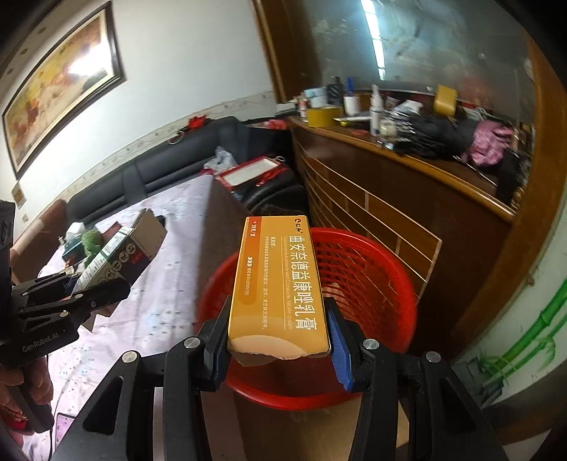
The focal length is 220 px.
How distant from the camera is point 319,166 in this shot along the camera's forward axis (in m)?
0.646

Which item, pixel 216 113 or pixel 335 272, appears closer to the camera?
pixel 335 272

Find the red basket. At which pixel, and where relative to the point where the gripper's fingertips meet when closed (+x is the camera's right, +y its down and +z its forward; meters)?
(368,279), offset (0.107, 0.006, 0.118)

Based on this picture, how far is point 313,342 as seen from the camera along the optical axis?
3.45 inches

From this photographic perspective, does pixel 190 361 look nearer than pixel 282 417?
Yes

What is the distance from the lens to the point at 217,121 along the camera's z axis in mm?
1343

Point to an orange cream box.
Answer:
(278, 289)

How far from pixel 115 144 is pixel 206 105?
2.802 ft

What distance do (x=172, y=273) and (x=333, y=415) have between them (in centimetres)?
32.6

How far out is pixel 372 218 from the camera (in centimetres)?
46.2

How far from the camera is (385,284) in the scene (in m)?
0.215

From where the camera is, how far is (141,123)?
4.210ft

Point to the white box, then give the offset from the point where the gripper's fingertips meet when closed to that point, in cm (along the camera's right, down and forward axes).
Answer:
(113, 254), offset (-13.4, -2.9, 0.8)

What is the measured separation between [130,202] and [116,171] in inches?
12.56

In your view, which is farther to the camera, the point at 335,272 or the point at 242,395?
the point at 335,272

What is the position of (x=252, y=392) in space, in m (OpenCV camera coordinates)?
(-0.020, 0.106, 0.130)

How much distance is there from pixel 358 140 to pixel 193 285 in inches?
15.69

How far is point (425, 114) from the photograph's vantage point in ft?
0.887

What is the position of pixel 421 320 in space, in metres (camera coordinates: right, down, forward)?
(0.318, 0.168, 0.389)

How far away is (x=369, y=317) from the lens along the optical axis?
0.258 m

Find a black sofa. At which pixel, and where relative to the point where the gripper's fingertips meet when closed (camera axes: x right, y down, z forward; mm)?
(177, 159), offset (-708, -624, 1172)

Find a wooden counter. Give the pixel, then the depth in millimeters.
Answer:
(389, 198), 374 millimeters
